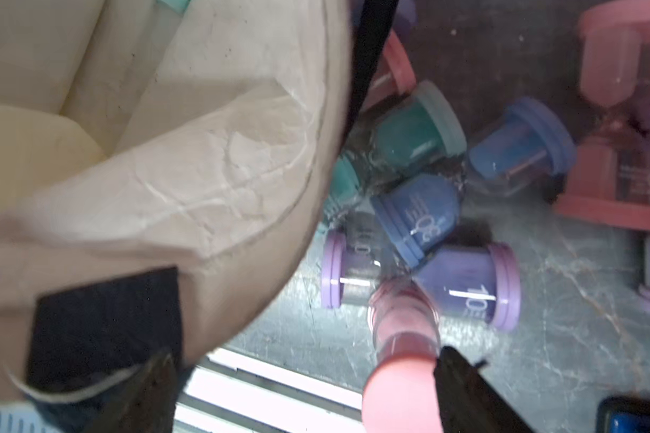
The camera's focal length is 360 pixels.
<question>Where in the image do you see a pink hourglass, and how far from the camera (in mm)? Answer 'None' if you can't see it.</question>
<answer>(401, 371), 137 mm</answer>
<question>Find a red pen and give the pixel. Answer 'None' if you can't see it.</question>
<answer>None</answer>
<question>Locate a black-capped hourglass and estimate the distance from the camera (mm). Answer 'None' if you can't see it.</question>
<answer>None</answer>
